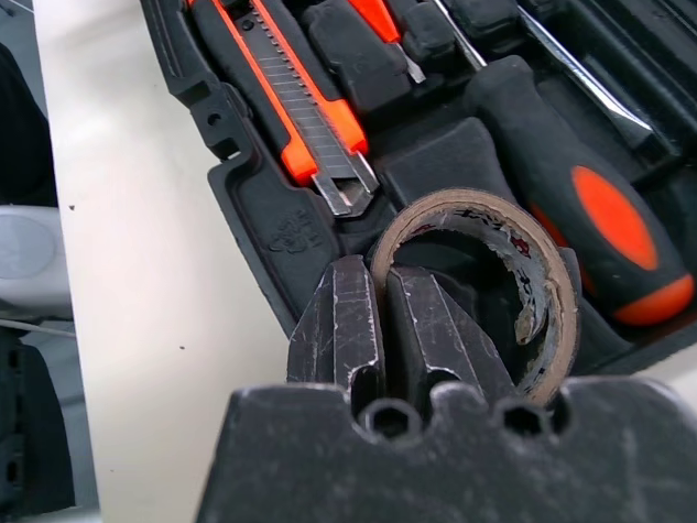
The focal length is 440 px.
At what distance from the camera does the tape roll seen at (477, 287) appear?
Answer:
About 11.7 cm.
Work out how far the spot at pixel (251, 251) is from the camera's viewpoint.
Answer:
About 12.5 cm.
What depth would a depth sensor at the camera report for the spot at pixel (460, 66)?
Answer:
About 14.9 cm.
Depth reading at the spot at pixel (437, 21)?
Answer:
About 15.1 cm.
Is the spot at pixel (564, 259) or the spot at pixel (487, 391) the nearer one?
Answer:
The spot at pixel (487, 391).
Looking at this photo, what's the depth of the spot at pixel (224, 97)?
Answer:
About 14.6 cm.
Estimate the camera's range to the spot at pixel (274, 72).
Answer:
About 15.0 cm.
Judging from the image, how far is the tape roll seen at (477, 287) from the spot at pixel (224, 97)?
Answer:
About 10.3 cm.
